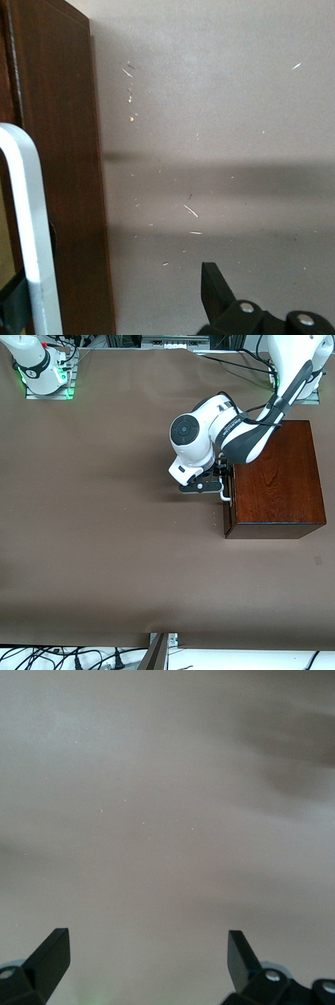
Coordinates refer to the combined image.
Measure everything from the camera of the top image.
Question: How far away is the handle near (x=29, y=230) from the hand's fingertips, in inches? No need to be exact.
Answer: Approximately 3 inches.

